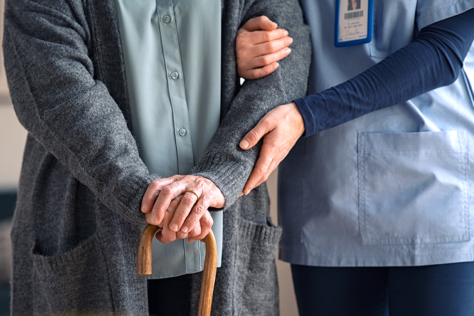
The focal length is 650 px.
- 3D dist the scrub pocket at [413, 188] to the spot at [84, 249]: 53.3 centimeters
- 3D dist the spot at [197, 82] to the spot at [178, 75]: 3.2 centimeters
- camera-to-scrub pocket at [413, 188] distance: 105.6 centimeters
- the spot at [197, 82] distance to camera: 103.0 centimeters
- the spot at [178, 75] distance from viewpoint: 102.1 centimeters
